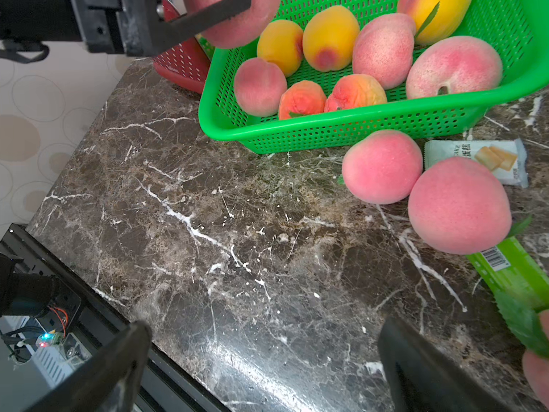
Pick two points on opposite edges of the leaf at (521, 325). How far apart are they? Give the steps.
Actual size ≈ 2.2 cm
Endpoints: (513, 333), (536, 313)
Size in pixels = √((536 − 513)² + (333 − 313)²) = 30 px
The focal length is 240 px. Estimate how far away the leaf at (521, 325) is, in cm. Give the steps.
Distance = focal length × actual size ÷ size in pixels = 240 × 2.2 ÷ 30 = 17.6 cm
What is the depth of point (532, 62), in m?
0.21
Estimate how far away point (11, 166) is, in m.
0.60
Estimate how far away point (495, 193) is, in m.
0.20
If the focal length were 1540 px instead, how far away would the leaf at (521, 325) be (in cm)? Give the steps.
Distance = focal length × actual size ÷ size in pixels = 1540 × 2.2 ÷ 30 = 112.9 cm
